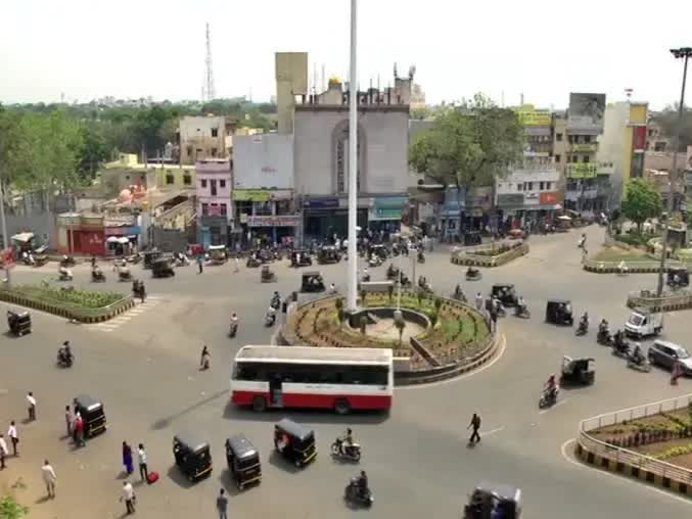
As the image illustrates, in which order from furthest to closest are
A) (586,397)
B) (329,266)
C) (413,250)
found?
(329,266)
(413,250)
(586,397)

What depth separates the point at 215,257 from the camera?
1948 inches

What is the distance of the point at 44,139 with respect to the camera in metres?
62.8

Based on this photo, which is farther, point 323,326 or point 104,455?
point 323,326

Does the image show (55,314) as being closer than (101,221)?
Yes

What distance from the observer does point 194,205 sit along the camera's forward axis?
218 ft

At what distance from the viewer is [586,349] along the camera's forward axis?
3160 cm

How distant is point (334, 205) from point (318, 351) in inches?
1340

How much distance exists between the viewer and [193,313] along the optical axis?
3689 centimetres

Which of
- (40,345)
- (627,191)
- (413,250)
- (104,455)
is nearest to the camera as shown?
(104,455)

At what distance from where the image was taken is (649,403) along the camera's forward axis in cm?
2547

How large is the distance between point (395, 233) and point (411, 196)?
798 cm

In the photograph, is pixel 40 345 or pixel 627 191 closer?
pixel 40 345

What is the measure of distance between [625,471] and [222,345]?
714 inches

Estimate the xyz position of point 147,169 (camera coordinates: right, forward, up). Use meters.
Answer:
(-22.12, 77.38, 10.09)

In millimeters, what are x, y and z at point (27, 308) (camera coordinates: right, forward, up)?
(-17497, 38206, -2664)

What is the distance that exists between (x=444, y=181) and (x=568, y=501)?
45.5 m

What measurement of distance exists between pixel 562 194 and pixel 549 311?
4020 cm

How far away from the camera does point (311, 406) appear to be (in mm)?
24428

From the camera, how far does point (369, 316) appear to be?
34.9 metres

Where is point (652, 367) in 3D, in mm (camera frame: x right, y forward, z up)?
(13159, 29343, -4628)

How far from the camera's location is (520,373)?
28321mm

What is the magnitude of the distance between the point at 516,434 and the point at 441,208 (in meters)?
42.7
